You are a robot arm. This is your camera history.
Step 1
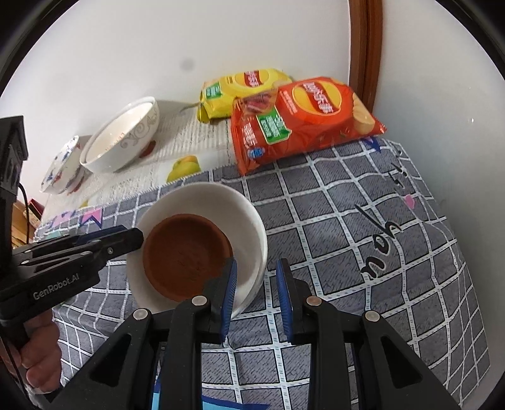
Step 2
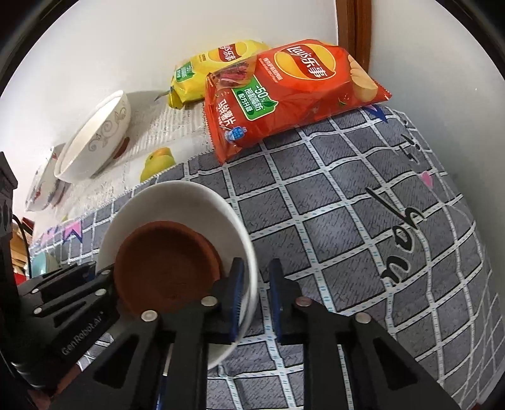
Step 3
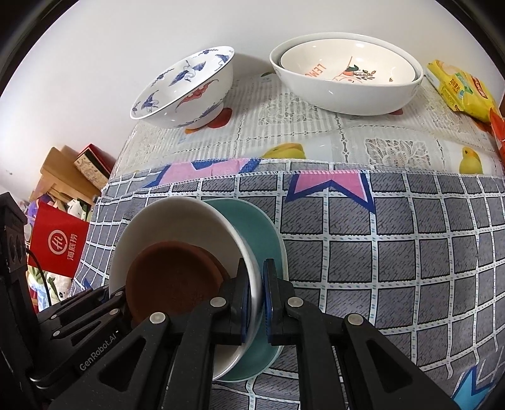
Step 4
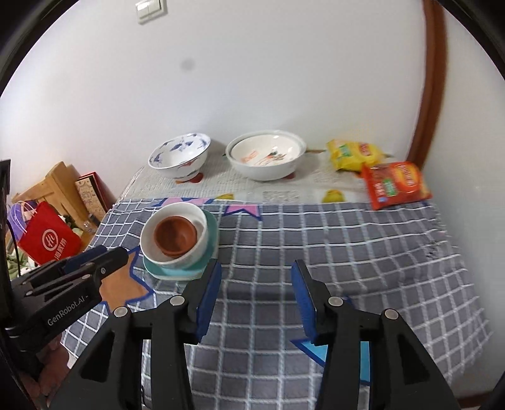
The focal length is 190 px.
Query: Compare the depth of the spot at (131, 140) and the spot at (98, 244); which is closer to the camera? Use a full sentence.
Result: Between the spot at (98, 244) and the spot at (131, 140), the nearer to the camera turns out to be the spot at (98, 244).
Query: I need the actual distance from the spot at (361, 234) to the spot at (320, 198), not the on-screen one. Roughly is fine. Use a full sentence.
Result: The estimated distance from the spot at (320, 198) to the spot at (361, 234) is 120 millimetres.
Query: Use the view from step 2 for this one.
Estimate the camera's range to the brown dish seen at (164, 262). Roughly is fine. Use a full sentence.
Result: Measured from the camera, the brown dish seen at (164, 262) is 119 millimetres away.
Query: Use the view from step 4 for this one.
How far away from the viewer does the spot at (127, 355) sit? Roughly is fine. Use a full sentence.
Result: The spot at (127, 355) has a depth from the camera of 42 millimetres.
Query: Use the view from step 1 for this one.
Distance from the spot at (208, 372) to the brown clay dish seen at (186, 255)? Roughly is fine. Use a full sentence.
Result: A straight line from the brown clay dish seen at (186, 255) to the spot at (208, 372) would be 115 millimetres long.
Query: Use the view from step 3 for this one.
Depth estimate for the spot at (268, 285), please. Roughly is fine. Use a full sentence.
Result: From where the picture was taken, the spot at (268, 285) is about 90 millimetres away.
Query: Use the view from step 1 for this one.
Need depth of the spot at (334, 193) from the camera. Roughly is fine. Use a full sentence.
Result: Measured from the camera, the spot at (334, 193) is 203 millimetres away.
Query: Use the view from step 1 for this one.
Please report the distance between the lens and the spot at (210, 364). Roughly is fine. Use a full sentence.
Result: Relative to the camera, the spot at (210, 364) sits at a depth of 136 millimetres.
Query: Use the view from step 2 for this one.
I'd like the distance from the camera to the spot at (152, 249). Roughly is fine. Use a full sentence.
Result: From the look of it, the spot at (152, 249) is 114 millimetres from the camera.
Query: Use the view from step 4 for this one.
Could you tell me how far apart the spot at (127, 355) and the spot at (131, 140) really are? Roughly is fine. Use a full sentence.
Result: The real-world distance between the spot at (127, 355) and the spot at (131, 140) is approximately 716 millimetres.
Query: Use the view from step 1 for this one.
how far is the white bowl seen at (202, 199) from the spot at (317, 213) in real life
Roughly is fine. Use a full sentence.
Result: distance from the spot at (317, 213) to the white bowl seen at (202, 199) is roughly 114 millimetres
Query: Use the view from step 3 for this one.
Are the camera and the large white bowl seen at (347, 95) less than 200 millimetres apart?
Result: yes
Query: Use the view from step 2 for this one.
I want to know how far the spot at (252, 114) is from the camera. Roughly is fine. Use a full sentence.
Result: The camera sees the spot at (252, 114) at a depth of 153 millimetres.
